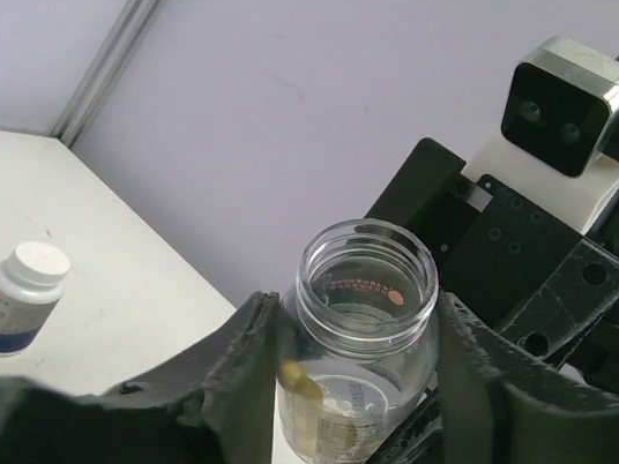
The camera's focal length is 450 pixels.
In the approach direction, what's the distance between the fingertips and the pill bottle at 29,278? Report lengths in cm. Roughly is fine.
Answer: 11 centimetres
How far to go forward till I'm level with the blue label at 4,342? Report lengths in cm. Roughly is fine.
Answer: 8 centimetres
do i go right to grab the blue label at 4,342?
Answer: no
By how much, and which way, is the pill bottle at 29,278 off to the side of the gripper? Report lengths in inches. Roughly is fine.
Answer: left by 10 inches
